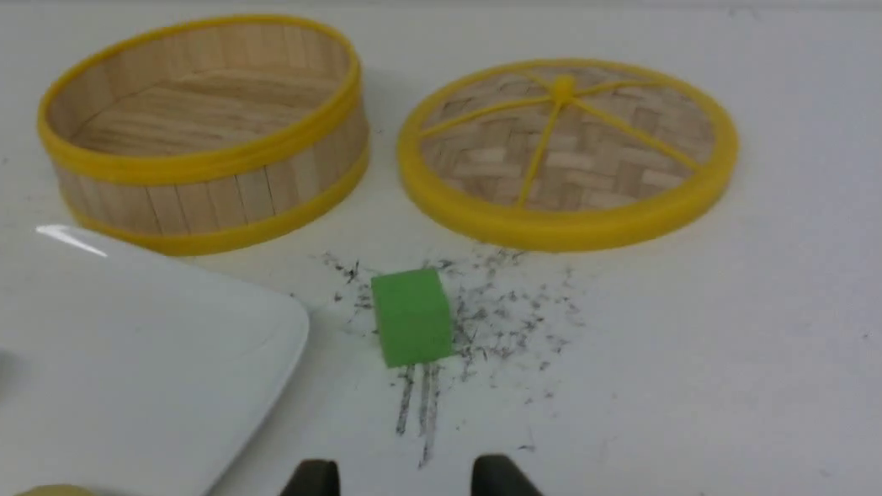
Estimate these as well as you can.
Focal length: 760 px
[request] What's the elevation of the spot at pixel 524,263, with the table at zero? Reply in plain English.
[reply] It's 0.0 cm up.
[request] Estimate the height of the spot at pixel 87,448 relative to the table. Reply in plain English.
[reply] Its height is 0.0 cm.
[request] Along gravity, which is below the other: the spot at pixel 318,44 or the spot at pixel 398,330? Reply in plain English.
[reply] It's the spot at pixel 398,330.
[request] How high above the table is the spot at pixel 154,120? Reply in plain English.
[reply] Its height is 2.9 cm.
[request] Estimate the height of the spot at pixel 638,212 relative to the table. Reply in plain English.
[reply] Its height is 1.7 cm.
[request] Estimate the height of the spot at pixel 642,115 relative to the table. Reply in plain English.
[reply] Its height is 3.2 cm.
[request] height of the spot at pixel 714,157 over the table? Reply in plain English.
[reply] It's 1.9 cm up.
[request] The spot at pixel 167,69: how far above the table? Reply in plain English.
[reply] It's 4.0 cm up.
